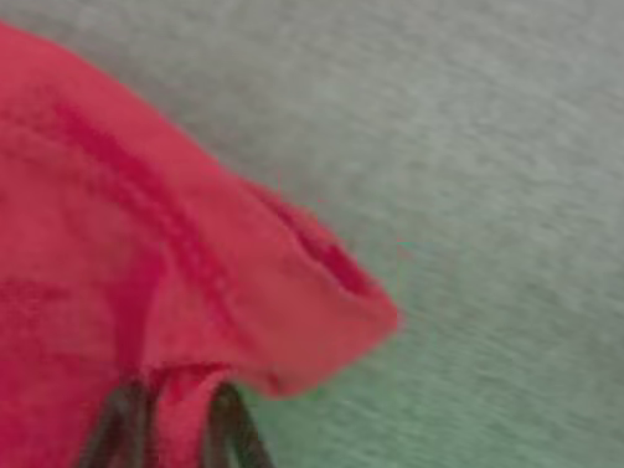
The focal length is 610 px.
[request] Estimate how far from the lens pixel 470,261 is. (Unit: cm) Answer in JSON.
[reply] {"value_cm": 11.9}
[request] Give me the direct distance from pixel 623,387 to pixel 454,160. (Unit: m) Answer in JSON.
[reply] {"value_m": 0.050}
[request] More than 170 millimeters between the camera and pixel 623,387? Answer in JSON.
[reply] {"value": false}
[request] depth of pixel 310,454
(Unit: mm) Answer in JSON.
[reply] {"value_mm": 103}
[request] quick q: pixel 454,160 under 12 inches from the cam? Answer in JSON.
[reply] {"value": true}
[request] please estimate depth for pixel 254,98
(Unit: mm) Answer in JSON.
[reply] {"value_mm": 114}
